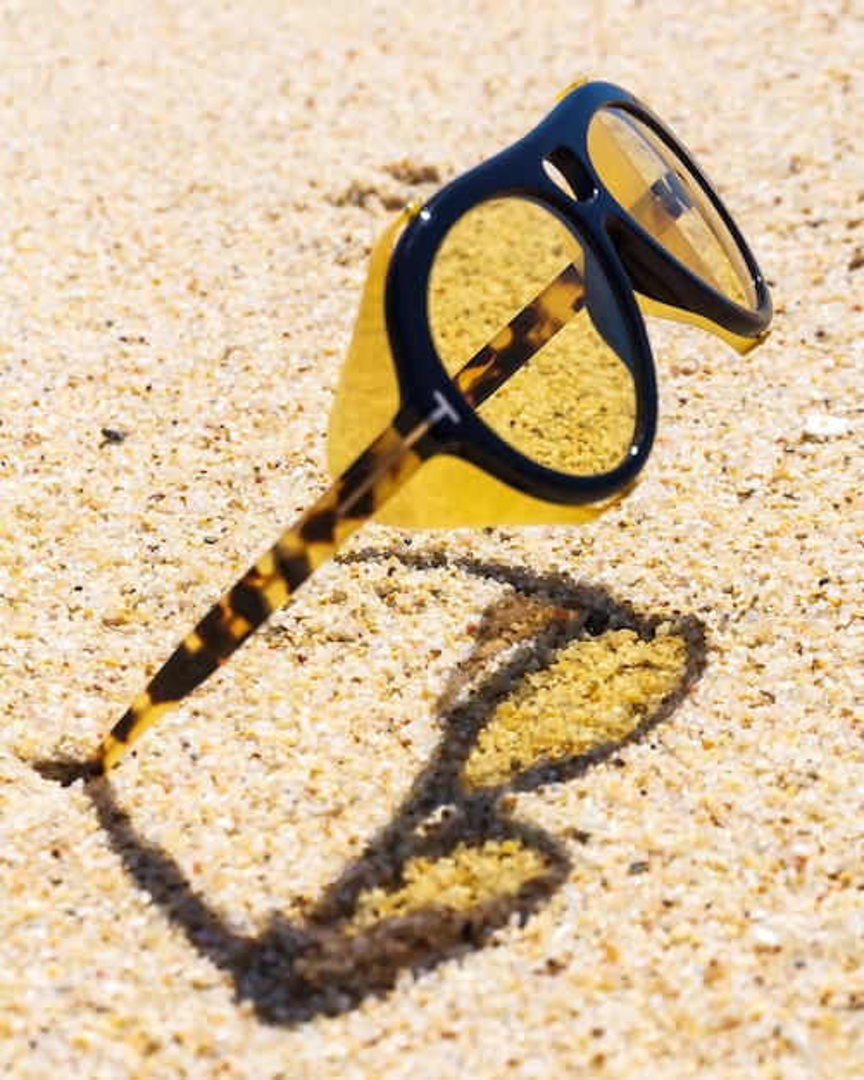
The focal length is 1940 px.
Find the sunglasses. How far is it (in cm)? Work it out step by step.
Pixel: (506, 352)
Opposite edges: (102, 772), (692, 161)
Span in the image = sqrt((692 - 102)**2 + (772 - 161)**2) = 849 px
Actual span ~ 16.7 cm
Distance = focal length * actual span / span in the image = 1940 * 16.7 / 849 = 38.2 cm
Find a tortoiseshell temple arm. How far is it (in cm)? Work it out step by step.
Pixel: (330, 525)
Opposite edges: (81, 773), (578, 276)
Span in the image = sqrt((578 - 81)**2 + (773 - 276)**2) = 703 px
Actual span ~ 12.3 cm
Distance = focal length * actual span / span in the image = 1940 * 12.3 / 703 = 33.9 cm
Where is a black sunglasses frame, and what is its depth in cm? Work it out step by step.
Pixel: (602, 256)
Opposite edges: (461, 456), (651, 114)
Span in the image = sqrt((651 - 461)**2 + (456 - 114)**2) = 391 px
Actual span ~ 7.3 cm
Distance = focal length * actual span / span in the image = 1940 * 7.3 / 391 = 36.2 cm
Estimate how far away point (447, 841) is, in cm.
35.2
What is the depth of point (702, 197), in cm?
42.6
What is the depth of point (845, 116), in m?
0.580
